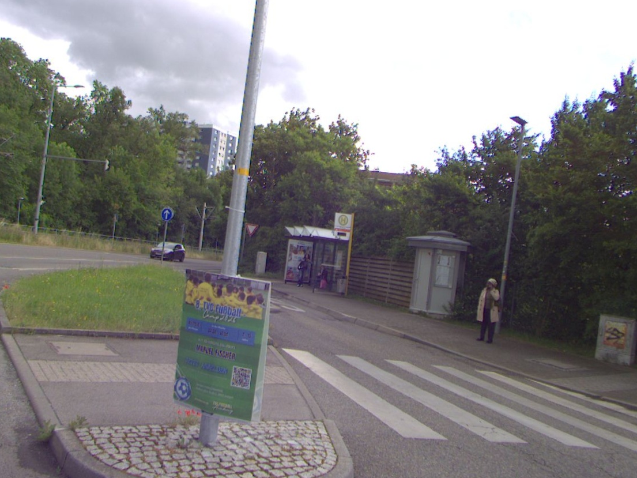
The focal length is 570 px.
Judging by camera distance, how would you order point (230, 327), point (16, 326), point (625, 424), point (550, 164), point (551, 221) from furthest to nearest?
point (550, 164), point (551, 221), point (625, 424), point (16, 326), point (230, 327)

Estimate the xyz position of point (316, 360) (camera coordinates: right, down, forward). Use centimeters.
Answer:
(-4, 190, 919)

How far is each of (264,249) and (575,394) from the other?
84.9 ft

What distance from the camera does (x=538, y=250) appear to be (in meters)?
17.1

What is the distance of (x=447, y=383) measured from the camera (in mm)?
9163

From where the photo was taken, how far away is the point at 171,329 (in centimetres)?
886

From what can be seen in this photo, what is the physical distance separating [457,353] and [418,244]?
258 inches

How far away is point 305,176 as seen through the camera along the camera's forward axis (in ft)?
105

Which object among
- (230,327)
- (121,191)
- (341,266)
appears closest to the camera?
(230,327)

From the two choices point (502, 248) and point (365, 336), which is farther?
point (502, 248)

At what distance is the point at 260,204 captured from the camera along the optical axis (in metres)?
42.0

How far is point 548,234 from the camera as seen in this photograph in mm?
15981

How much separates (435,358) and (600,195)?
6098 mm

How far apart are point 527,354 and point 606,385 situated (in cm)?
254

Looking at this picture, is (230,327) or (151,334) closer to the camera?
(230,327)

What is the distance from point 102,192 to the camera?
76406mm

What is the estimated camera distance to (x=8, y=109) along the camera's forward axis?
2696 inches

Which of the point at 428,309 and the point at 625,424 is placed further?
the point at 428,309

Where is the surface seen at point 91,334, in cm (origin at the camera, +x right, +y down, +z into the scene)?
(-325, 132, 792)

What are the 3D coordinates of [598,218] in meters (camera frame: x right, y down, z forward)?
(7.26, -0.50, 15.28)

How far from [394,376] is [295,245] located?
2012 centimetres

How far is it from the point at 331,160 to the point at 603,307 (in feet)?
66.9

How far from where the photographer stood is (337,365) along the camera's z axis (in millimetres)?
9135
